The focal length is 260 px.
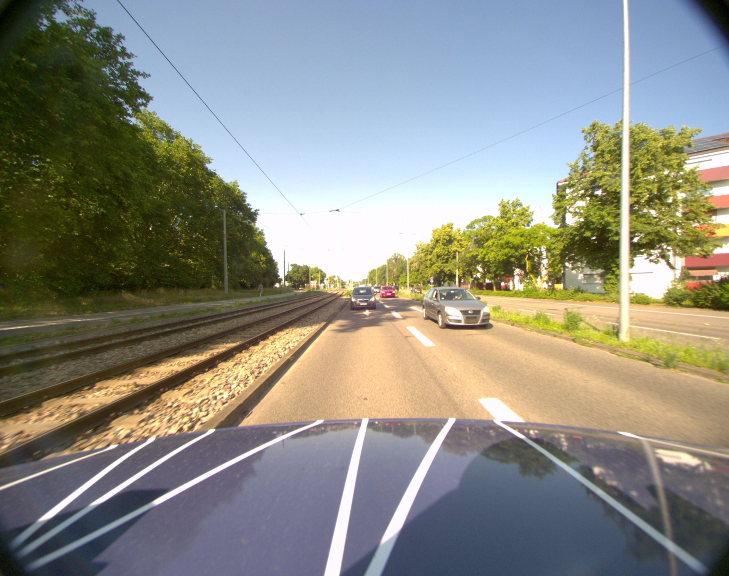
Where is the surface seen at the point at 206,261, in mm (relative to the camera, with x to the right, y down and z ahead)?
(-20956, -3865, 33657)

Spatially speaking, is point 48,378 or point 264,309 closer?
point 48,378

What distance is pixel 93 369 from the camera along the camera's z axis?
4.92m

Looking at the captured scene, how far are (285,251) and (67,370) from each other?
5558 cm

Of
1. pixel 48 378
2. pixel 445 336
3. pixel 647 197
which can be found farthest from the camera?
pixel 647 197

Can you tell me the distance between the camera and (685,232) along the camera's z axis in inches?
647

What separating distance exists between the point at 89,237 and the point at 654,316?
32265 mm

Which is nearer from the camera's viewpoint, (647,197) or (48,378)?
(48,378)

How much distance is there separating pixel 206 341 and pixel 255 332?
1766 millimetres

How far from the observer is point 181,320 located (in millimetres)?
11639

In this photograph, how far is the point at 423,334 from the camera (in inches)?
315

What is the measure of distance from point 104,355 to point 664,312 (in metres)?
21.8

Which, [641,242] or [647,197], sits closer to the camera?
[647,197]

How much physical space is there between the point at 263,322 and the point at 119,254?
621 inches

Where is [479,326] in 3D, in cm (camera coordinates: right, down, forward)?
(415, 132, 940)

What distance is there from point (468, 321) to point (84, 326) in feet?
46.5

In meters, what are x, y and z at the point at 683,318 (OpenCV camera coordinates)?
(13.24, 1.17, 10.69)

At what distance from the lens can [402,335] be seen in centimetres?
816

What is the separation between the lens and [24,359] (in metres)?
5.53

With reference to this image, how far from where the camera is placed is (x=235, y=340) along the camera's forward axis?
25.6ft

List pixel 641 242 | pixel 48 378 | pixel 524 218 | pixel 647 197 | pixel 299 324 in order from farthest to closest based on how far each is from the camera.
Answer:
pixel 524 218, pixel 641 242, pixel 647 197, pixel 299 324, pixel 48 378

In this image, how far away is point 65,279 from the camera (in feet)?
51.3

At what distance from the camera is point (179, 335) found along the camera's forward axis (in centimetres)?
804
